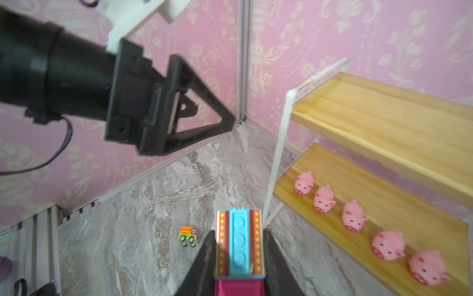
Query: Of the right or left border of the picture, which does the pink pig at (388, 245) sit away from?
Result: Left.
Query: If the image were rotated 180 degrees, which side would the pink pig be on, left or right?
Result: Left.
